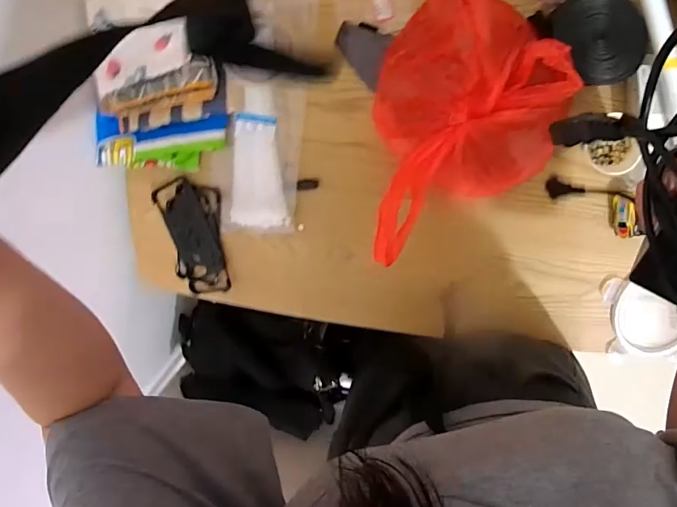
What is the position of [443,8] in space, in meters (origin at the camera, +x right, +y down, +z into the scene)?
(0.111, -0.282, 0.513)

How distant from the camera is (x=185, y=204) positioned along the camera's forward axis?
2.344 feet

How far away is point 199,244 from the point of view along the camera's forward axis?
725mm

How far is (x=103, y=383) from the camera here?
30.4 centimetres

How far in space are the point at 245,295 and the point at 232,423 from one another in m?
0.359

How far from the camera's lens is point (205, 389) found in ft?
3.055

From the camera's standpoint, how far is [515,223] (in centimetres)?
60.0

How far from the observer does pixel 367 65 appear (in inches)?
23.52

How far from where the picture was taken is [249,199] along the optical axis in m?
0.679

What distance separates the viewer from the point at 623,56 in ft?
1.524

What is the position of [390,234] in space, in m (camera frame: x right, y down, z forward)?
(0.056, -0.020, 0.532)

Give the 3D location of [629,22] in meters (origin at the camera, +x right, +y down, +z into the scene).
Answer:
(0.318, -0.264, 0.444)

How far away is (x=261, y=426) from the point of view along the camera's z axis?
0.419 metres
